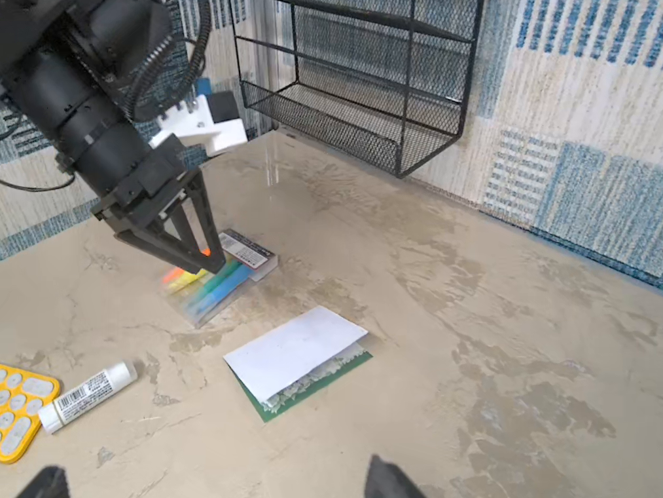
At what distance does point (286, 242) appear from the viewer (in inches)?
23.65

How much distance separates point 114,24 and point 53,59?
0.157 feet

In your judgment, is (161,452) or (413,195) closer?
(161,452)

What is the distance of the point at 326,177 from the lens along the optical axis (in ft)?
2.382

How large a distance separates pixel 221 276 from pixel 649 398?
0.407m

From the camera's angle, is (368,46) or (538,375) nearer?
(538,375)

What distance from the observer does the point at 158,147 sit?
0.299 meters

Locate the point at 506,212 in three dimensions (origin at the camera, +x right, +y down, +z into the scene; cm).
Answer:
(22.1, -4.6, 66.8)

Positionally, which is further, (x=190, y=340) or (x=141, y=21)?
(x=190, y=340)

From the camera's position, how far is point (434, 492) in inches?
14.77

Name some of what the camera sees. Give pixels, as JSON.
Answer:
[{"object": "clear marker pack", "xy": [211, 292]}]

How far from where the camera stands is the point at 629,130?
1.792ft

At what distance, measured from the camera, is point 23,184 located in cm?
59.8

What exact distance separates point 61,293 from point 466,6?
1.960 ft

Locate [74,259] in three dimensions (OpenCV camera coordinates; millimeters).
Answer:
(-361, 15, 559)

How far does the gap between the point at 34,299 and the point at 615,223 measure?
2.291ft

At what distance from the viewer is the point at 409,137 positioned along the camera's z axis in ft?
2.124

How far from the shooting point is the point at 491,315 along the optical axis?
518 mm
